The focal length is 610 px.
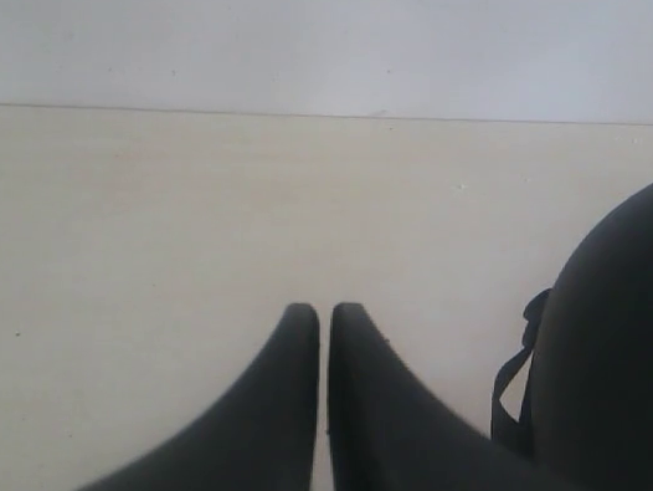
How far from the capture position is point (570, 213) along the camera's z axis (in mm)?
676

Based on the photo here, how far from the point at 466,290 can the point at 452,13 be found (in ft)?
0.845

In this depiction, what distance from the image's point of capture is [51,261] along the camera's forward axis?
0.469 meters

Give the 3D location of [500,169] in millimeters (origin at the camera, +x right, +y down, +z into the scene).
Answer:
(196, -85, 682)

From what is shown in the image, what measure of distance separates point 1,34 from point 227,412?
496mm

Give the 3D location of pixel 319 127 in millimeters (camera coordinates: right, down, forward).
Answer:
(-7, -124, 634)

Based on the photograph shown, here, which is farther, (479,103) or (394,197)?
(479,103)

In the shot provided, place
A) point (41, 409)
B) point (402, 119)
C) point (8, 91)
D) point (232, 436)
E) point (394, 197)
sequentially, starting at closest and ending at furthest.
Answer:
point (232, 436) < point (41, 409) < point (8, 91) < point (394, 197) < point (402, 119)

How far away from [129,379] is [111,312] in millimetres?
54

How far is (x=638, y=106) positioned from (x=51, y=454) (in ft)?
2.439

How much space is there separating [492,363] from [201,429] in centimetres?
49.7

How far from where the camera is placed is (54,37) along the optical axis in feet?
1.589

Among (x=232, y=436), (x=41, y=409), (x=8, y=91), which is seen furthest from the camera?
(x=8, y=91)

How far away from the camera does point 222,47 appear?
0.533 meters

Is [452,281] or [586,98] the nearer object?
[452,281]

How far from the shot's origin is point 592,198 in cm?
70.3

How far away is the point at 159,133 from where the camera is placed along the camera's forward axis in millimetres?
567

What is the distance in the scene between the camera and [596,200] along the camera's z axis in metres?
0.701

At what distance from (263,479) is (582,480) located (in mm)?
204

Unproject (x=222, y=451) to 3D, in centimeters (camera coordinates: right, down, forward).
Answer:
(-1.1, 2.2, 6.7)

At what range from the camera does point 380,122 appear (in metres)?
0.667

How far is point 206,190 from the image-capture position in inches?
21.54
